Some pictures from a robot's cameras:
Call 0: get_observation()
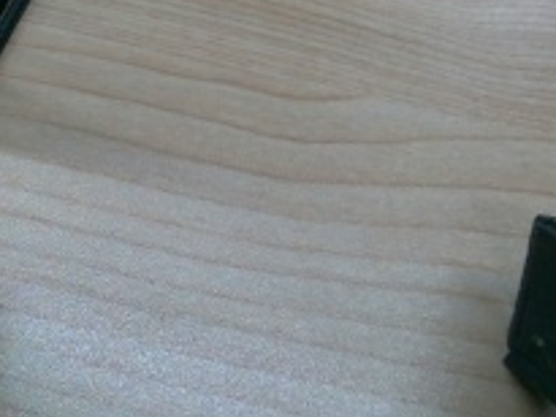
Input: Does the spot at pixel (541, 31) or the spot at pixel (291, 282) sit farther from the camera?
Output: spot at pixel (541, 31)
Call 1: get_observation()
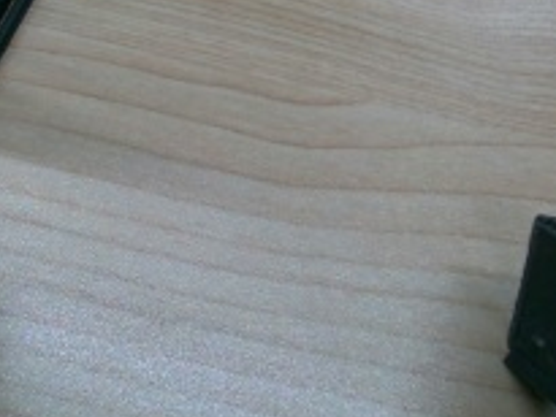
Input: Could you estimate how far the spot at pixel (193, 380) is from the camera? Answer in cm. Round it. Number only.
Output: 9
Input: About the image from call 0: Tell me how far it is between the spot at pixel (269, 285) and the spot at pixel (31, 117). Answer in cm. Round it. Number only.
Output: 6
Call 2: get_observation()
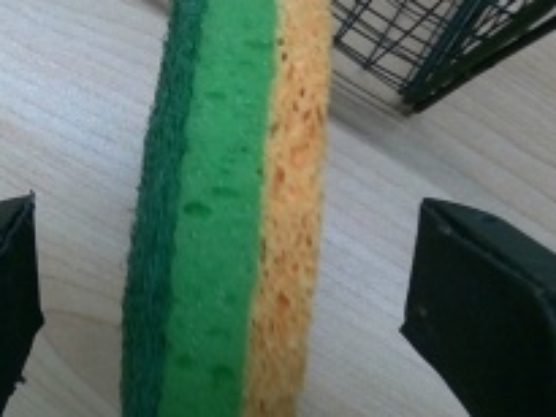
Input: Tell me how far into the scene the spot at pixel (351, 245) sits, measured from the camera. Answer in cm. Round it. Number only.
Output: 19
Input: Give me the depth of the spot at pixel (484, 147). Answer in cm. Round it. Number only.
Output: 20
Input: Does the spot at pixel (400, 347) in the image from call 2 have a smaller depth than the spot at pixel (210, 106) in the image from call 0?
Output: Nope
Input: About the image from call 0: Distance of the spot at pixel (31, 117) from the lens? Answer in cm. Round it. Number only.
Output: 11
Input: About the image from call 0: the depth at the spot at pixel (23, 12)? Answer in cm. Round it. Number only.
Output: 12
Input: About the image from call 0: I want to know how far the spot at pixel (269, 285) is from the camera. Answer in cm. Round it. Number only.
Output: 10
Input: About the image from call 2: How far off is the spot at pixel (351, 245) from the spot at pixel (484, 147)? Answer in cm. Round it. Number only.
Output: 5
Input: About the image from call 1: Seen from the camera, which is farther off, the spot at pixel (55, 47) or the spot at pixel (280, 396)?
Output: spot at pixel (55, 47)
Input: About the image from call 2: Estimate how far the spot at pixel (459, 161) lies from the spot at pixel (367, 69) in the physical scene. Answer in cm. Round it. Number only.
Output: 4
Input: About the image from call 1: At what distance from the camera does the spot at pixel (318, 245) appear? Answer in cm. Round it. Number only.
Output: 11
